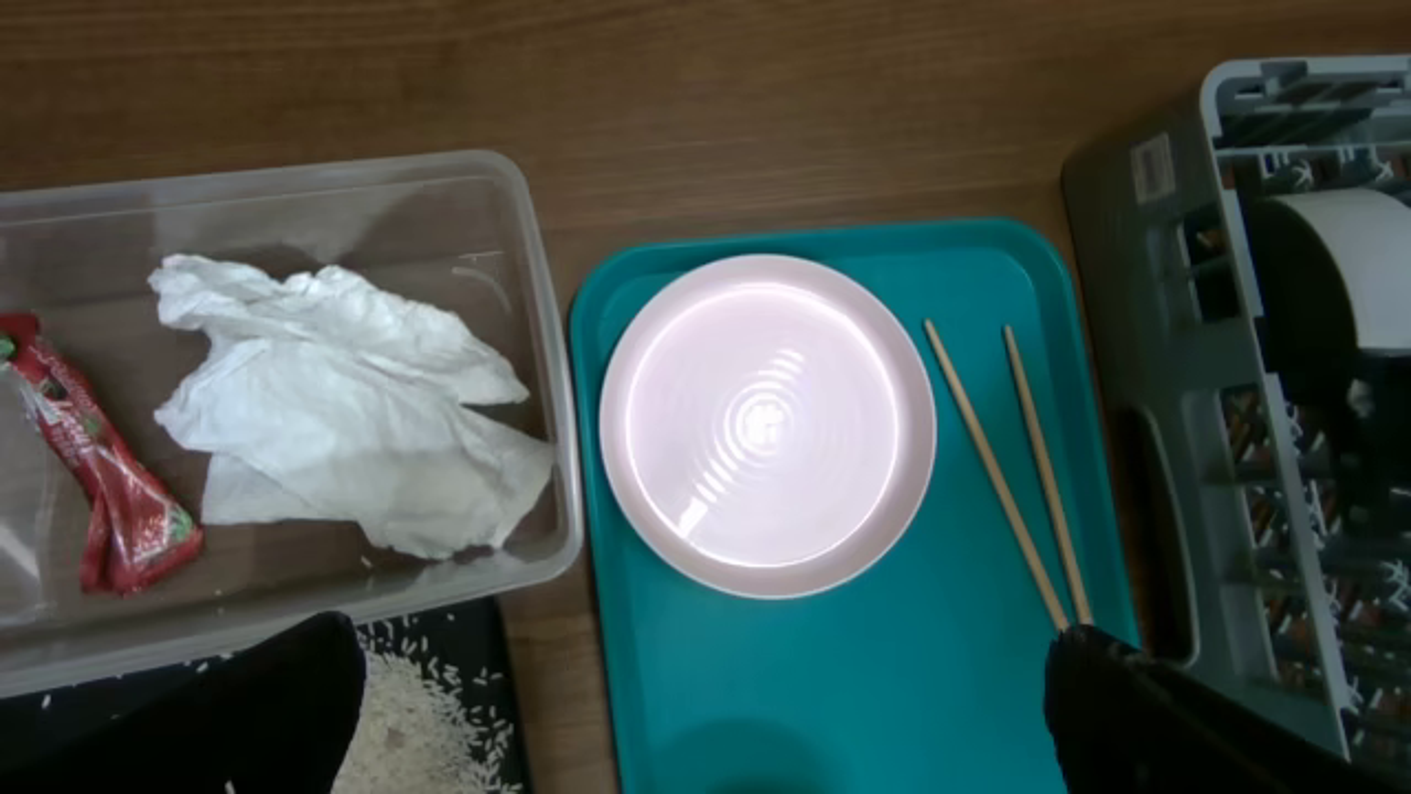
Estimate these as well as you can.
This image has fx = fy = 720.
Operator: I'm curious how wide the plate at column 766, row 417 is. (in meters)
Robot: 0.186 meters
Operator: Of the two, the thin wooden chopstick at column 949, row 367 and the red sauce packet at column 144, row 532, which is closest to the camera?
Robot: the red sauce packet
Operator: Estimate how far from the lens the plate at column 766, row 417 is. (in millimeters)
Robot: 405 millimeters
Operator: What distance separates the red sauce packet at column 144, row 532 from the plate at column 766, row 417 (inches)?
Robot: 12.2 inches
